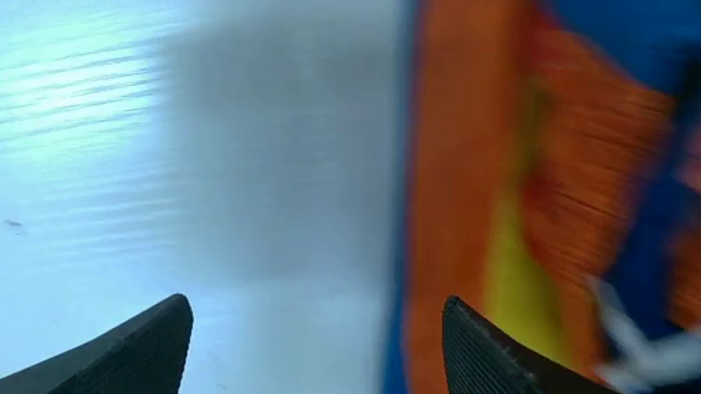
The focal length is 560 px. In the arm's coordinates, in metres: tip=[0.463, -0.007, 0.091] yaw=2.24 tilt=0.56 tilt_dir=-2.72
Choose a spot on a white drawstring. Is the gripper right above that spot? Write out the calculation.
White drawstring: at (653, 353)
Going straight down, the gripper lands at: (292, 222)
Gap right in the picture ≈ 0.116 m
Gap up in the picture ≈ -0.031 m
Picture right, in the arm's axes = (cos(yaw), sin(yaw)) = (cos(2.24), sin(2.24)) = (-0.620, 0.784)
Picture up, in the arm's axes = (-sin(yaw), cos(yaw)) = (-0.784, -0.620)
Move = gap right × picture right + gap up × picture up = 0.116 × (-0.620, 0.784) + (-0.031) × (-0.784, -0.620) = (-0.048, 0.110) m
Target = tip + move = (0.463, -0.007) + (-0.048, 0.110) = (0.415, 0.103) m
Distance to move = √((-0.048)² + 0.110²) = 0.120 m
Lined up (within 0.02 m)? 0.120 ≥ 0.02, so no
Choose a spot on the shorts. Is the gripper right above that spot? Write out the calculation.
Shorts: at (560, 180)
Going straight down, the gripper lands at: (292, 222)
Gap right in the picture ≈ 0.090 m
Gap up in the picture ≈ 0.023 m
Picture right, in the arm's axes = (cos(yaw), sin(yaw)) = (cos(2.24), sin(2.24)) = (-0.620, 0.784)
Picture up, in the arm's axes = (-sin(yaw), cos(yaw)) = (-0.784, -0.620)
Move = gap right × picture right + gap up × picture up = 0.090 × (-0.620, 0.784) + 0.023 × (-0.784, -0.620) = (-0.074, 0.056) m
Target = tip + move = (0.463, -0.007) + (-0.074, 0.056) = (0.389, 0.049) m
Distance to move = √((-0.074)² + 0.056²) = 0.093 m
Lined up (within 0.02 m)? 0.093 ≥ 0.02, so no
